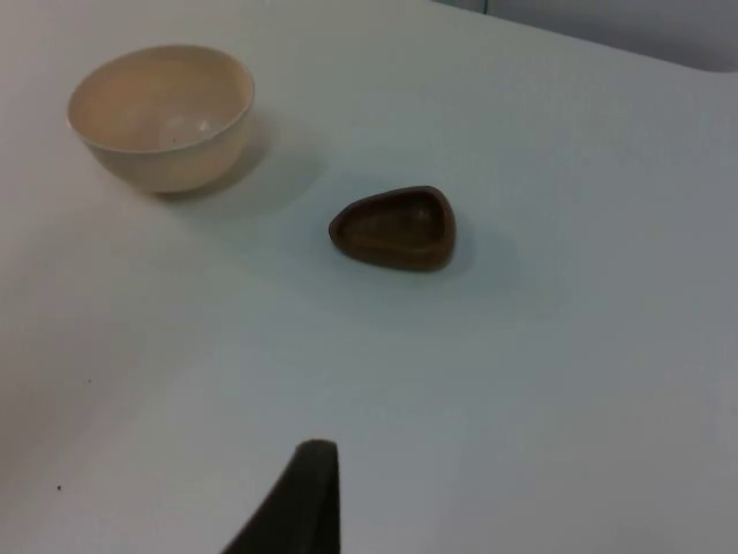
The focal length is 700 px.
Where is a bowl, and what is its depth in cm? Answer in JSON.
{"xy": [163, 115], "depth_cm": 62.8}
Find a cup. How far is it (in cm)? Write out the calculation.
Pixel: (392, 226)
Edge pixels: (329, 229), (456, 229)
Apparent size = 456 - 329 = 127 px
Actual size ~ 9.5 cm
Distance from the camera = focal length * actual size / apparent size = 700 * 9.5 / 127 = 52.4 cm
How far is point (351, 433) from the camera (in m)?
0.44
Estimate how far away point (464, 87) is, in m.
0.68
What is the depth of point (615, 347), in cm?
47.2
